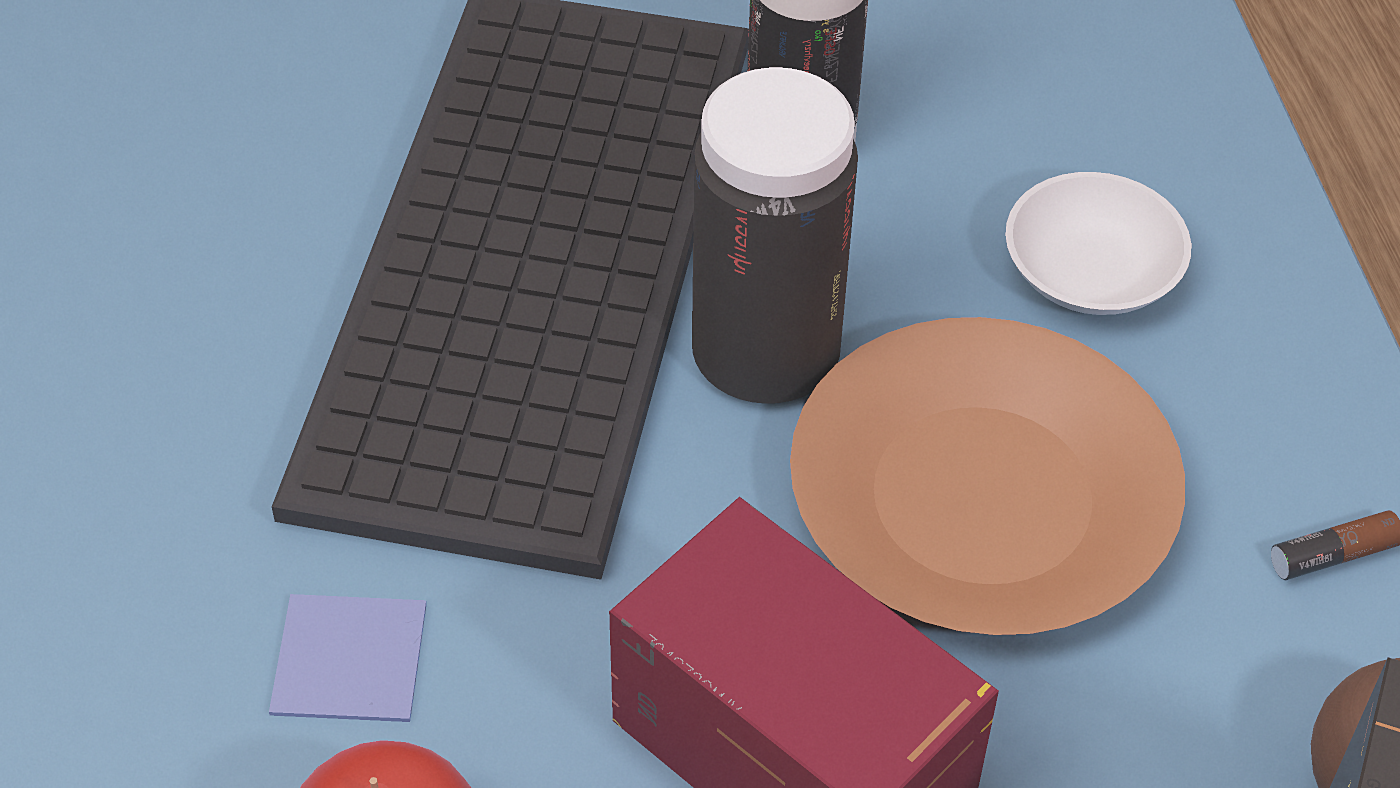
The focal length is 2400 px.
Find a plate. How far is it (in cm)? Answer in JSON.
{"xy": [987, 476], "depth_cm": 94.5}
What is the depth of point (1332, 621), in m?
0.910
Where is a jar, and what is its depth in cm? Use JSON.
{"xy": [772, 233], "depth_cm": 88.4}
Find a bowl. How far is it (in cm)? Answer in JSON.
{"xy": [1098, 242], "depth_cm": 102.3}
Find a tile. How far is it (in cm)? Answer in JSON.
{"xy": [348, 658], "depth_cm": 89.1}
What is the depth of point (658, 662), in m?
0.817
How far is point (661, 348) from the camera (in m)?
0.975
